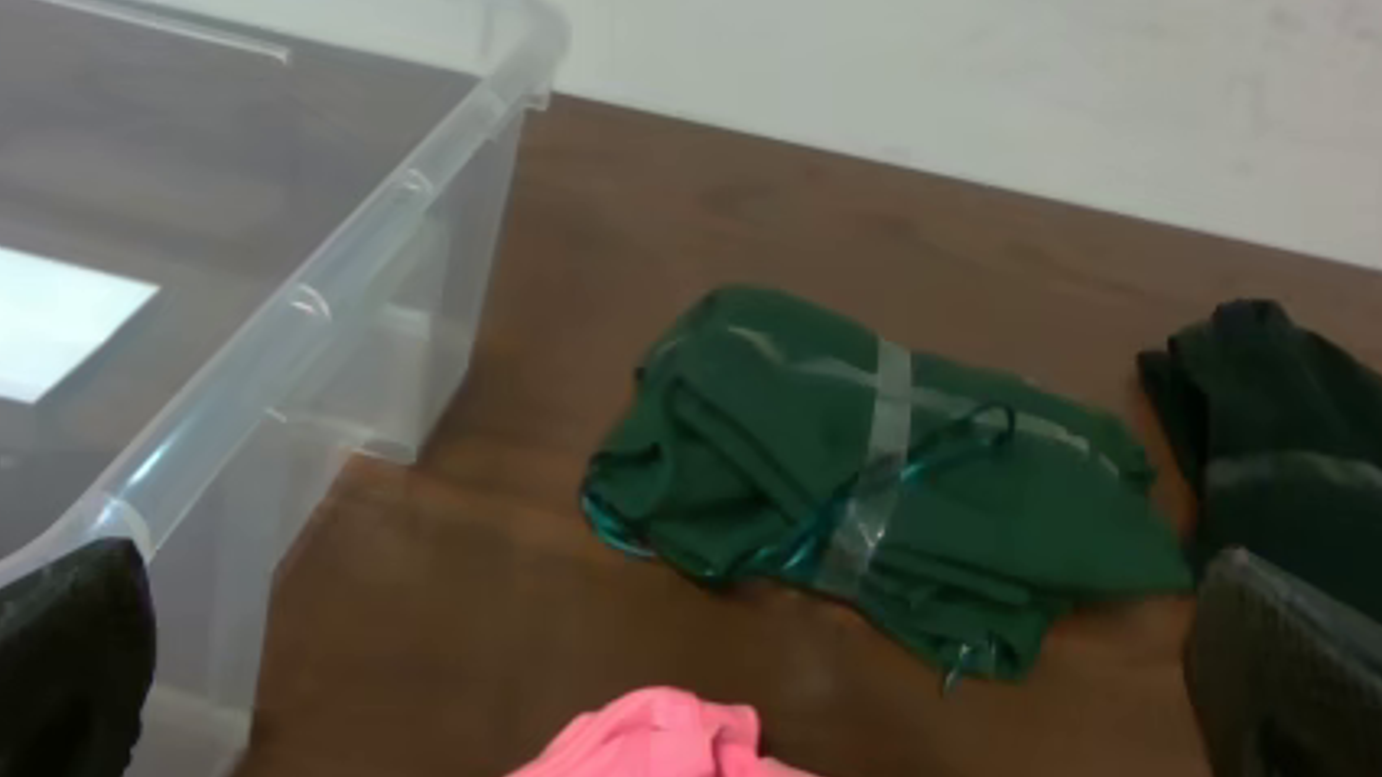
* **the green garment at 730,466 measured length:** 163 millimetres
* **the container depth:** 374 millimetres
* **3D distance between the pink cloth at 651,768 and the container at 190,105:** 274 millimetres
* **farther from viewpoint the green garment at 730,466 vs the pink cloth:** the green garment
